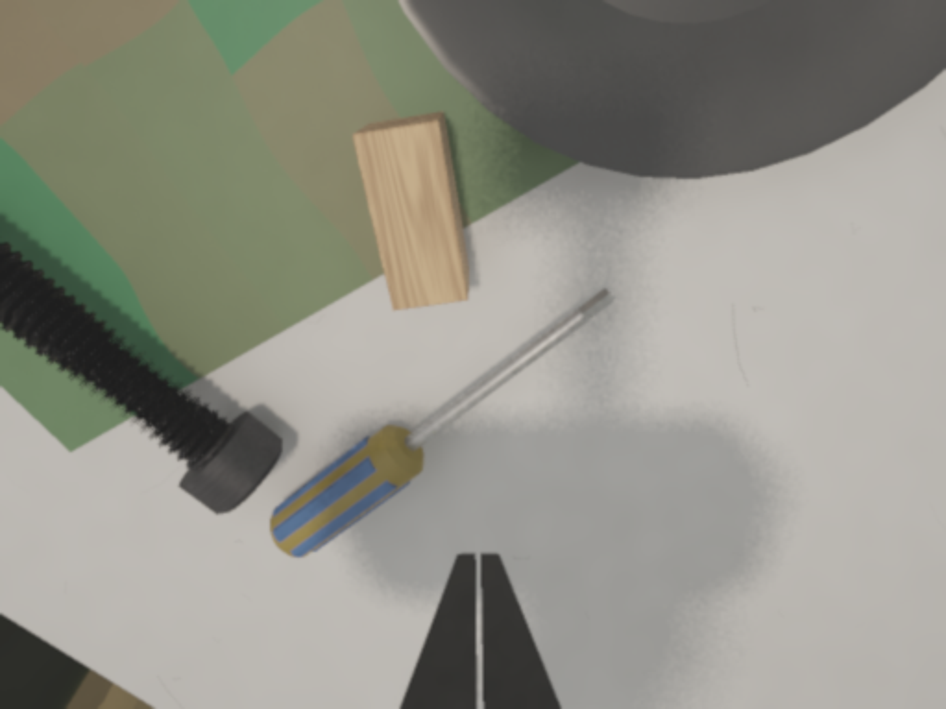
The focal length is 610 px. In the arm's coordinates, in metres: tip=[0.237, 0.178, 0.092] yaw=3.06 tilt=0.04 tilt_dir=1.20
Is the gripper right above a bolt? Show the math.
Bolt: at (93, 355)
Spot straight below the gripper: (478, 396)
Offset right in the picture ≈ -0.111 m
Offset up in the picture ≈ 0.028 m
Picture right, in the arm's axes = (cos(yaw), sin(yaw)) = (cos(3.06), sin(3.06)) = (-0.997, 0.082)
Picture up, in the arm's axes = (-sin(yaw), cos(yaw)) = (-0.082, -0.997)
Move = offset right × picture right + offset up × picture up = -0.111 × (-0.997, 0.082) + 0.028 × (-0.082, -0.997) = (0.108, -0.037) m
Goal = tip + move = (0.237, 0.178) + (0.108, -0.037) = (0.345, 0.141) m
Length of the move = √(0.108² + (-0.037)²) = 0.114 m
Lined up (within 0.02 m)? 0.114 ≥ 0.02, so no
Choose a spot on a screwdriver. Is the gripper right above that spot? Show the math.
Screwdriver: at (394, 455)
Spot straight below the gripper: (478, 396)
Offset right in the picture ≈ -0.027 m
Offset up in the picture ≈ -0.011 m
Picture right, in the arm's axes = (cos(yaw), sin(yaw)) = (cos(3.06), sin(3.06)) = (-0.997, 0.082)
Picture up, in the arm's axes = (-sin(yaw), cos(yaw)) = (-0.082, -0.997)
Move = offset right × picture right + offset up × picture up = -0.027 × (-0.997, 0.082) + (-0.011) × (-0.082, -0.997) = (0.028, 0.009) m
Goal = tip + move = (0.237, 0.178) + (0.028, 0.009) = (0.265, 0.187) m
Length of the move = √(0.028² + 0.009²) = 0.029 m
Lined up (within 0.02 m)? 0.029 ≥ 0.02, so no
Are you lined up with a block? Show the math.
Block: at (414, 209)
Spot straight below the gripper: (478, 396)
Offset right in the picture ≈ -0.015 m
Offset up in the picture ≈ 0.069 m
Picture right, in the arm's axes = (cos(yaw), sin(yaw)) = (cos(3.06), sin(3.06)) = (-0.997, 0.082)
Picture up, in the arm's axes = (-sin(yaw), cos(yaw)) = (-0.082, -0.997)
Move = offset right × picture right + offset up × picture up = -0.015 × (-0.997, 0.082) + 0.069 × (-0.082, -0.997) = (0.009, -0.070) m
Goal = tip + move = (0.237, 0.178) + (0.009, -0.070) = (0.246, 0.108) m
Length of the move = √(0.009² + (-0.070)²) = 0.071 m
Lined up (within 0.02 m)? 0.071 ≥ 0.02, so no
